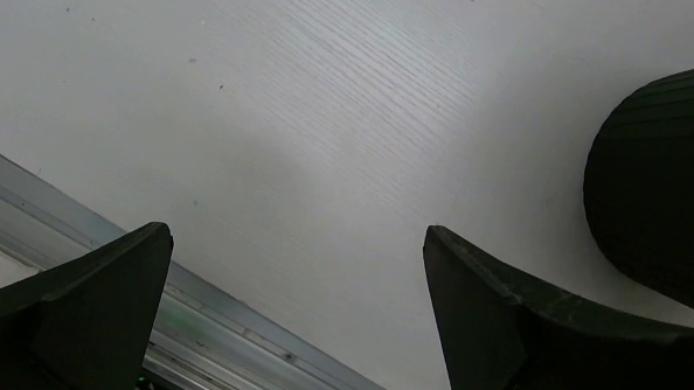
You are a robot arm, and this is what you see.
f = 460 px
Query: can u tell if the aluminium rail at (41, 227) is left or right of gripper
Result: Left for the aluminium rail at (41, 227).
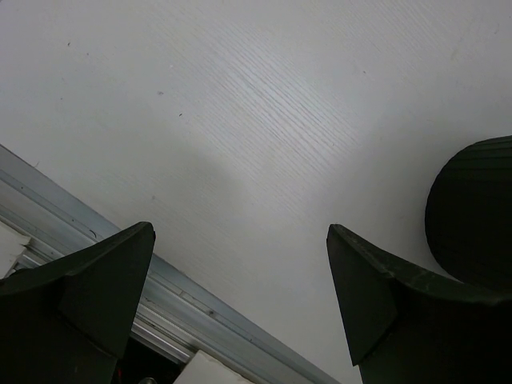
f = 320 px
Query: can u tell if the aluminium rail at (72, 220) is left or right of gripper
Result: Left for the aluminium rail at (72, 220).
